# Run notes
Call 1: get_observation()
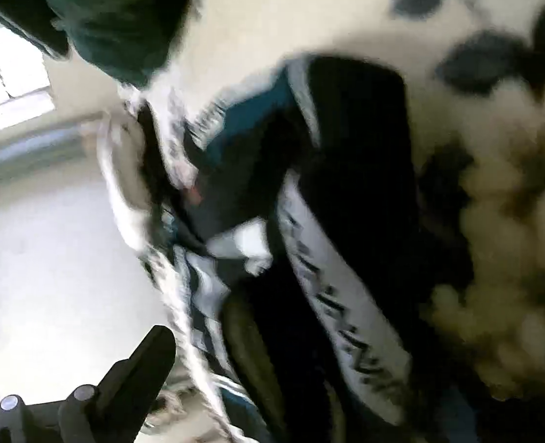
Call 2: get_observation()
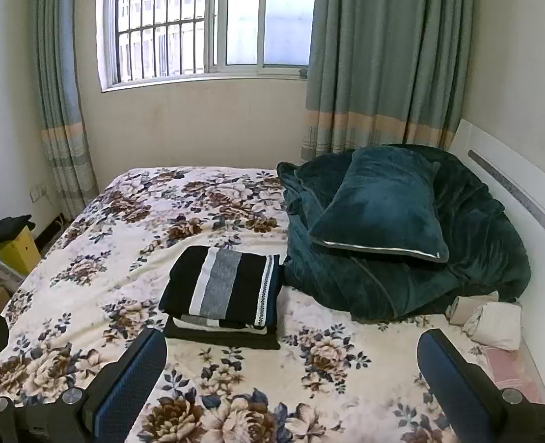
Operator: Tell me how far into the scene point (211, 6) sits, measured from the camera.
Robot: 4.9 feet.
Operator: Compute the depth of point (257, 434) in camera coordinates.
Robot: 1.8 feet.
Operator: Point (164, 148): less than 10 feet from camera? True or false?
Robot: True.
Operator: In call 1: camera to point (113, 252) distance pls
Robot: 6.9 feet.
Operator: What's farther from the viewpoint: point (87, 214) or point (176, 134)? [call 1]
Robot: Point (87, 214).
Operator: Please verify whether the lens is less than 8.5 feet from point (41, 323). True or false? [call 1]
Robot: True.
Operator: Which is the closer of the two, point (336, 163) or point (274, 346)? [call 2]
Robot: Point (274, 346).
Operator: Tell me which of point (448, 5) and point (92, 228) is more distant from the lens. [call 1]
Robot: Point (92, 228).
